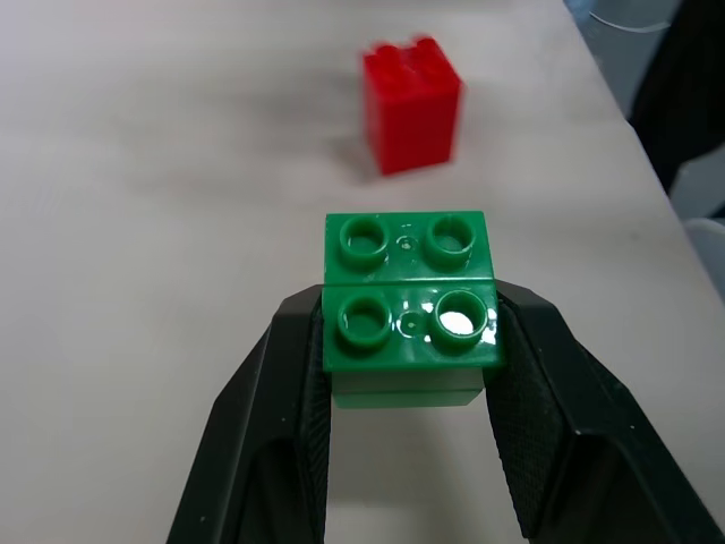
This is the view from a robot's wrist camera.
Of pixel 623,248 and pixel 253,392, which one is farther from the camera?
Pixel 623,248.

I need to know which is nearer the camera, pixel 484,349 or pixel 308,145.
Pixel 484,349.

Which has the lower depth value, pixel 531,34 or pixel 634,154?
Pixel 634,154.

